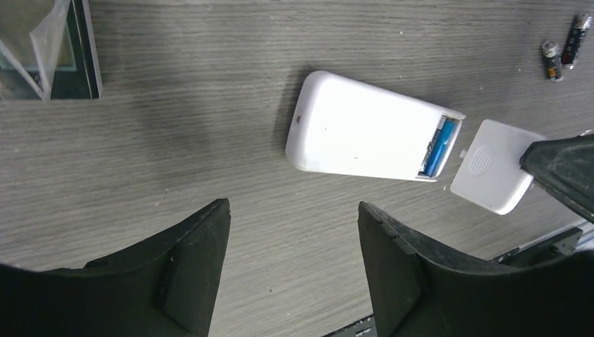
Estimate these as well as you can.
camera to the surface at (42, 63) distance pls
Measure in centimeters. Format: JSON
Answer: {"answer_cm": 9.7}
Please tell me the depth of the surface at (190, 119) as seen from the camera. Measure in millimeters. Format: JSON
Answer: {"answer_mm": 149}
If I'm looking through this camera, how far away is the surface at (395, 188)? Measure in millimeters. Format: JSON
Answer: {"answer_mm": 240}
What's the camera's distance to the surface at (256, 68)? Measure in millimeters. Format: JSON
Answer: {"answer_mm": 154}
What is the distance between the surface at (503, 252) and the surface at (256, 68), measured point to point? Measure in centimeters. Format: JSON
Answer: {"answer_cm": 40.0}
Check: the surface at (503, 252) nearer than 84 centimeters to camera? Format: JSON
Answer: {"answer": true}
